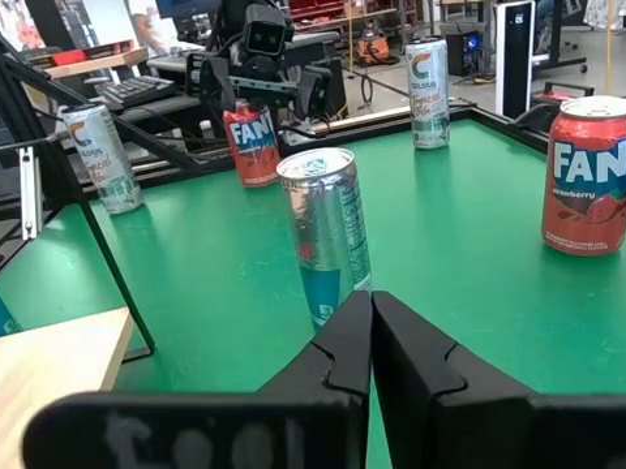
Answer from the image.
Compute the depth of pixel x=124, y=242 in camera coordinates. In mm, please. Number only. 553
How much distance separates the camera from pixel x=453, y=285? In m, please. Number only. 0.350
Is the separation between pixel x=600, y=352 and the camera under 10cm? No
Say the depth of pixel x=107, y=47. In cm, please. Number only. 221.5
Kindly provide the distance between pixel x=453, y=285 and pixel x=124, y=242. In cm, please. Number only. 41.7
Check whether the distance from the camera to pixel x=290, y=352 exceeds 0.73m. No
